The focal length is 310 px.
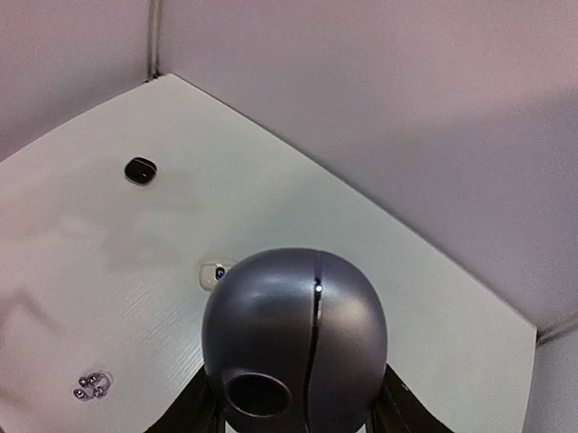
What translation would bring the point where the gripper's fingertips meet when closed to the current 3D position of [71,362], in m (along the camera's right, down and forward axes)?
(-0.273, 0.130, 0.193)

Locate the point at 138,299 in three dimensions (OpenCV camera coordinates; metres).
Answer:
(-0.202, 0.112, 0.366)

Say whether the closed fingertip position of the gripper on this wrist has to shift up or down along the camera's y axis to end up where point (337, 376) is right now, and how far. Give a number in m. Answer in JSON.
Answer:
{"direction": "up", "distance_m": 0.017}

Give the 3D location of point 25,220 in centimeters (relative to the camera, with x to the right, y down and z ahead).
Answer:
(-42.4, 0.8, 36.7)

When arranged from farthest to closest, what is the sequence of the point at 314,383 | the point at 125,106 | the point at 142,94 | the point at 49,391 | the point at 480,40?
the point at 142,94
the point at 125,106
the point at 480,40
the point at 49,391
the point at 314,383

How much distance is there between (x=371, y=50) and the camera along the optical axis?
0.433 meters

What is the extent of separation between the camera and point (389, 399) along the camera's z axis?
63mm

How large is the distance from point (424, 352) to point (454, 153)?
1.084ft

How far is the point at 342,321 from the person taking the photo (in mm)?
62

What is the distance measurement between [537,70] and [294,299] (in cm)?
47.8

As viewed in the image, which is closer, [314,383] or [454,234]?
[314,383]

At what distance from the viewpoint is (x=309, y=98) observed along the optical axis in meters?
0.552

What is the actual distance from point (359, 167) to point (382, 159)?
53 millimetres

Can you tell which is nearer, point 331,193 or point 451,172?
point 451,172

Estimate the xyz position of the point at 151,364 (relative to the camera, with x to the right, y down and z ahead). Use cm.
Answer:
(-17.1, 18.4, 32.2)

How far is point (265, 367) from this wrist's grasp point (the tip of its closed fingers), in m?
0.038

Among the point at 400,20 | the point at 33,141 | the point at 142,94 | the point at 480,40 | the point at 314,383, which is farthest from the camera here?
the point at 142,94

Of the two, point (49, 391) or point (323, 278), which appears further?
point (49, 391)

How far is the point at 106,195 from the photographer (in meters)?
0.443

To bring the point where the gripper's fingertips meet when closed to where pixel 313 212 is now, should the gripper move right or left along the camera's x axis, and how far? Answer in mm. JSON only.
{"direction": "right", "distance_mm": 40}

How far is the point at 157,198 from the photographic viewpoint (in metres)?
0.469

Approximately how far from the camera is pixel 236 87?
0.628 meters

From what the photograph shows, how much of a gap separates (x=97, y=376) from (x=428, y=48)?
2.077ft

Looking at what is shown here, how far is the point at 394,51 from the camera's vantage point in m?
0.414

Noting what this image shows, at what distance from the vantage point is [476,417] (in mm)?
374

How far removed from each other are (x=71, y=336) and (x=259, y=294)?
1.282 feet

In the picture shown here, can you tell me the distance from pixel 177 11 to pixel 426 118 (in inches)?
23.20
